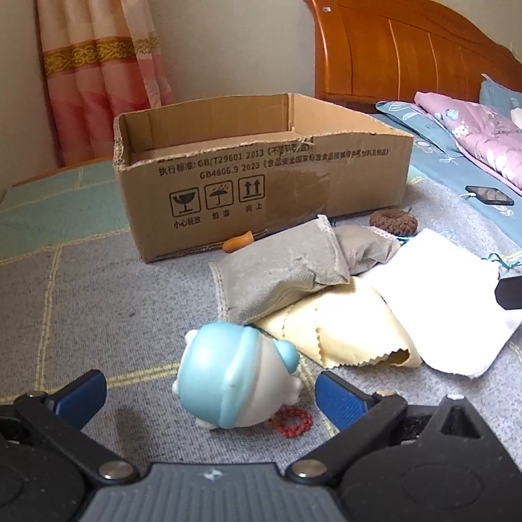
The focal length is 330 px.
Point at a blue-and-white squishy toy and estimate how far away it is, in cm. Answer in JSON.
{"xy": [238, 379], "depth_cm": 12.2}
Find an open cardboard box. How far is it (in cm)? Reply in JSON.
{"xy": [260, 176], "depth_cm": 21.7}
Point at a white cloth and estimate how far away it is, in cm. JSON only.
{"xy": [441, 304], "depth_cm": 16.9}
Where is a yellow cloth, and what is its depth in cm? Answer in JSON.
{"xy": [344, 330], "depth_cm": 15.6}
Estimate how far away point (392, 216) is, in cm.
25.0
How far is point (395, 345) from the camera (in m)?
0.134
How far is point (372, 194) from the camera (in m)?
0.255
